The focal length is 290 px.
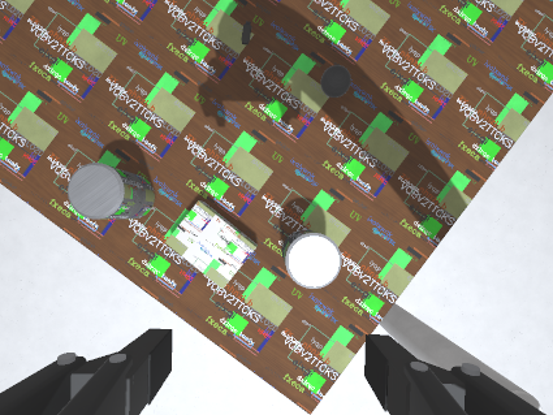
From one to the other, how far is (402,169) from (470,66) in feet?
0.678

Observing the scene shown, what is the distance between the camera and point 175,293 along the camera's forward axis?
47.9 centimetres

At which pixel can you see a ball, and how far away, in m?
(336, 81), 0.453 m

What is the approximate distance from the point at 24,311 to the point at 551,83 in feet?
5.377

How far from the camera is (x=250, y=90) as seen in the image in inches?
19.49

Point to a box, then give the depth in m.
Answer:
(211,243), 0.443 m

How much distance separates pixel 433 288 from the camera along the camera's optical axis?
1.111 metres

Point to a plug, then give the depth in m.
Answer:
(246,33), 0.491 m

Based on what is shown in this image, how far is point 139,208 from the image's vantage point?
1.437ft

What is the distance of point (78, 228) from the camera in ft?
1.570

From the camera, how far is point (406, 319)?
2.669 ft

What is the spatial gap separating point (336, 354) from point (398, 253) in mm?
201

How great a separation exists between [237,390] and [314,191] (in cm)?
95.5

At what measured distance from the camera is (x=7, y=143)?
0.481 meters

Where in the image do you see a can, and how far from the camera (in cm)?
(311, 259), 37.7 cm

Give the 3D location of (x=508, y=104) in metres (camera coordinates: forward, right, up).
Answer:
(0.506, 0.389, 0.172)

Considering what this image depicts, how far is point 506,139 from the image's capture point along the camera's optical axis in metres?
0.503

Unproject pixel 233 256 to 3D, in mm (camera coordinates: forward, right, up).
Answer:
(443, -67, -76)
